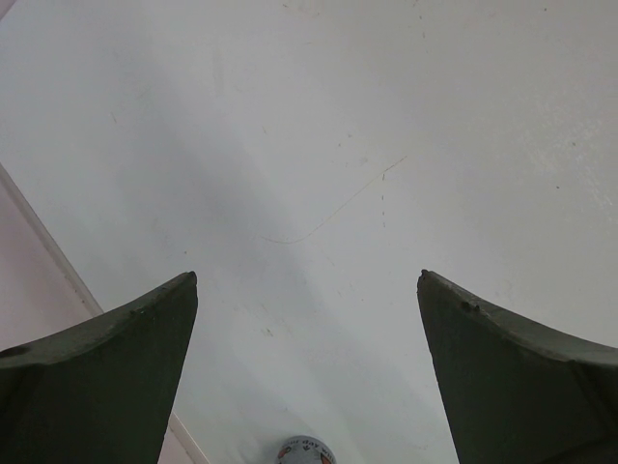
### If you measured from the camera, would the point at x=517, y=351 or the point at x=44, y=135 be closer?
The point at x=517, y=351.

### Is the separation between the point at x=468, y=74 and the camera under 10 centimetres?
Nope.

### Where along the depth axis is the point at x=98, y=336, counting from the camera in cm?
8.4 centimetres.

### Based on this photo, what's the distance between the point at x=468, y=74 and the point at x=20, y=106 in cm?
49.1 centimetres.

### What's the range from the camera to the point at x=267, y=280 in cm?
40.4 centimetres.

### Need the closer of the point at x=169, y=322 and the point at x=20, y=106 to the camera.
The point at x=169, y=322.

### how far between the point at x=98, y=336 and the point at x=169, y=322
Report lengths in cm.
3.5 centimetres.

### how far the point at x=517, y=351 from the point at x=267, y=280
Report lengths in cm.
34.0 centimetres.

